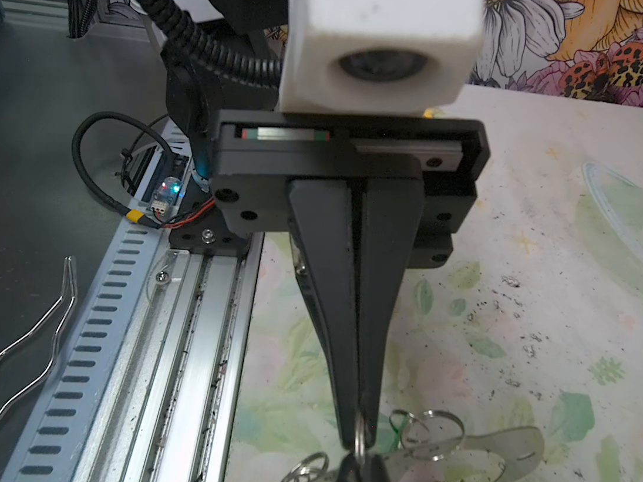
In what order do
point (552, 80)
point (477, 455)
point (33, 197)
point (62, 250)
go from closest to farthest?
point (477, 455), point (62, 250), point (33, 197), point (552, 80)

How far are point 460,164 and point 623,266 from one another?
368mm

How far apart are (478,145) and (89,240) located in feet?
1.16

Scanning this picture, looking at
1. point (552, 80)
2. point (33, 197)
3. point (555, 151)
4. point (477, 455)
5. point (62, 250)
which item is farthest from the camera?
point (552, 80)

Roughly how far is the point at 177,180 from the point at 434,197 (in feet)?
1.09

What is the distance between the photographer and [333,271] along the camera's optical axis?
123 millimetres

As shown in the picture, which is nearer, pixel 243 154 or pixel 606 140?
pixel 243 154

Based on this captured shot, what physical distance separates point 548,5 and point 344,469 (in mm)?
725

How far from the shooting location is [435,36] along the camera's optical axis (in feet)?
0.20

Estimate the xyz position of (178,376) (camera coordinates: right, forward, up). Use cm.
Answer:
(-10.5, 30.8, -9.5)

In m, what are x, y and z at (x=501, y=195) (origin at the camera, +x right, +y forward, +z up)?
(0.217, 0.451, 0.050)

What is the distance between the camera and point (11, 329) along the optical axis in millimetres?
318

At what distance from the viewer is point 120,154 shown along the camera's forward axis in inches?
17.68

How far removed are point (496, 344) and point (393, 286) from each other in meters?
0.25

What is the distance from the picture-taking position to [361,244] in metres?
0.13

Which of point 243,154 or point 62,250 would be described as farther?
point 62,250

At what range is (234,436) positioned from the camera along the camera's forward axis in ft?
0.91

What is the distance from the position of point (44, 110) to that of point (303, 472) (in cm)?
46.9

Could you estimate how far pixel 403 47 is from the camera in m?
0.06

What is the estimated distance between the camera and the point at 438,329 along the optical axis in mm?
334

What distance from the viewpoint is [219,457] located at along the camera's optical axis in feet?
0.88

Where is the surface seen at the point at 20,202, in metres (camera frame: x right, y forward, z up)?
(-0.274, 0.397, 0.033)
